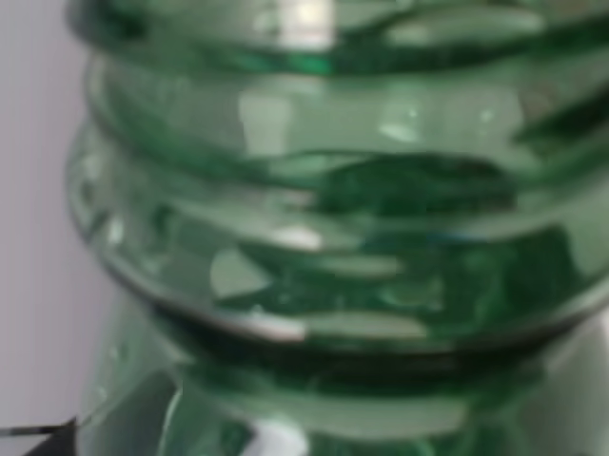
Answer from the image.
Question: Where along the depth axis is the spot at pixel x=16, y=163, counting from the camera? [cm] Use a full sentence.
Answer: The estimated depth of the spot at pixel x=16, y=163 from the camera is 28.1 cm.

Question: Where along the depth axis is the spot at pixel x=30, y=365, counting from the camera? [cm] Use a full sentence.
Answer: The estimated depth of the spot at pixel x=30, y=365 from the camera is 34.6 cm.

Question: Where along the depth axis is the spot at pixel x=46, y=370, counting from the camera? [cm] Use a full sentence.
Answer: The estimated depth of the spot at pixel x=46, y=370 from the camera is 34.9 cm.

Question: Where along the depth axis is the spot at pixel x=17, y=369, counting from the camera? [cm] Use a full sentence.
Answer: The estimated depth of the spot at pixel x=17, y=369 from the camera is 34.5 cm.

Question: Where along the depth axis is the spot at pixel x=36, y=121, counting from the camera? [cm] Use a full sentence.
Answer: The estimated depth of the spot at pixel x=36, y=121 from the camera is 27.6 cm.

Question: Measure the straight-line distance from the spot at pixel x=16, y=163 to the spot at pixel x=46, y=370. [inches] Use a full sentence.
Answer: Taking depth into account, the spot at pixel x=16, y=163 and the spot at pixel x=46, y=370 are 5.3 in apart.

